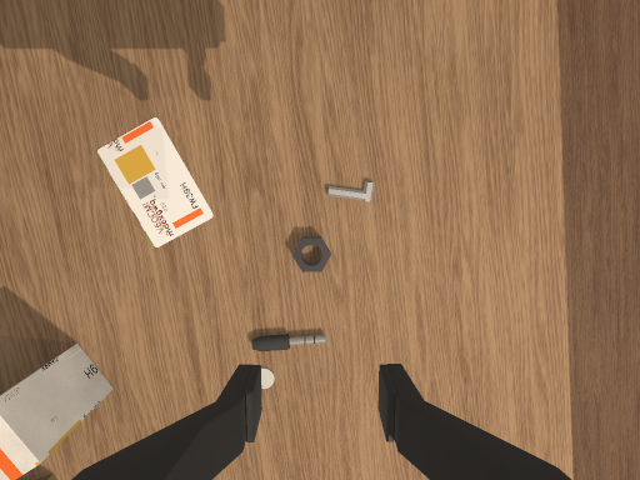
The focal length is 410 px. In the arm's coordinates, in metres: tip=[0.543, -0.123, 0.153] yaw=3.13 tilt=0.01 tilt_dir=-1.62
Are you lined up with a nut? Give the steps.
Nut: at (311, 265)
Going straight down, the gripper lands at: (319, 255)
Gap right in the image ≈ -0.006 m
Gap up in the image ≈ -0.005 m
Image right, in the arm's axes = (cos(yaw), sin(yaw)) = (cos(3.13), sin(3.13)) = (-1.000, 0.012)
Image up, in the arm's axes = (-sin(yaw), cos(yaw)) = (-0.012, -1.000)
Move = gap right × image right + gap up × image up = -0.006 × (-1.000, 0.012) + (-0.005) × (-0.012, -1.000) = (0.006, 0.005) m
Goal = tip + move = (0.543, -0.123) + (0.006, 0.005) = (0.549, -0.118) m
Length of the move = √(0.006² + 0.005²) = 0.008 m
Lined up (within 0.02 m)? 0.008 < 0.02, so yes
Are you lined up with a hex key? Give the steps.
Hex key: at (353, 194)
Going straight down, the gripper lands at: (319, 255)
Gap right in the image ≈ 0.025 m
Gap up in the image ≈ 0.048 m
Image right, in the arm's axes = (cos(yaw), sin(yaw)) = (cos(3.13), sin(3.13)) = (-1.000, 0.012)
Image up, in the arm's axes = (-sin(yaw), cos(yaw)) = (-0.012, -1.000)
Move = gap right × image right + gap up × image up = 0.025 × (-1.000, 0.012) + 0.048 × (-0.012, -1.000) = (-0.026, -0.048) m
Goal = tip + move = (0.543, -0.123) + (-0.026, -0.048) = (0.517, -0.171) m
Length of the move = √((-0.026)² + (-0.048)²) = 0.055 m
Lined up (within 0.02 m)? 0.055 ≥ 0.02, so no
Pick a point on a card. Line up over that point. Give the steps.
Card: at (155, 183)
Going straight down, the gripper lands at: (319, 255)
Gap right in the image ≈ -0.126 m
Gap up in the image ≈ 0.058 m
Image right, in the arm's axes = (cos(yaw), sin(yaw)) = (cos(3.13), sin(3.13)) = (-1.000, 0.012)
Image up, in the arm's axes = (-sin(yaw), cos(yaw)) = (-0.012, -1.000)
Move = gap right × image right + gap up × image up = -0.126 × (-1.000, 0.012) + 0.058 × (-0.012, -1.000) = (0.125, -0.060) m
Goal = tip + move = (0.543, -0.123) + (0.125, -0.060) = (0.668, -0.183) m
Length of the move = √(0.125² + (-0.060)²) = 0.139 m
Lined up already (within 0.02 m)? 0.139 ≥ 0.02, so no
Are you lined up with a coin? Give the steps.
Coin: at (266, 378)
Going straight down, the gripper lands at: (319, 255)
Gap right in the image ≈ -0.044 m
Gap up in the image ≈ -0.102 m
Image right, in the arm's axes = (cos(yaw), sin(yaw)) = (cos(3.13), sin(3.13)) = (-1.000, 0.012)
Image up, in the arm's axes = (-sin(yaw), cos(yaw)) = (-0.012, -1.000)
Move = gap right × image right + gap up × image up = -0.044 × (-1.000, 0.012) + (-0.102) × (-0.012, -1.000) = (0.045, 0.101) m
Goal = tip + move = (0.543, -0.123) + (0.045, 0.101) = (0.588, -0.022) m
Length of the move = √(0.045² + 0.101²) = 0.111 m
Lined up (within 0.02 m)? 0.111 ≥ 0.02, so no
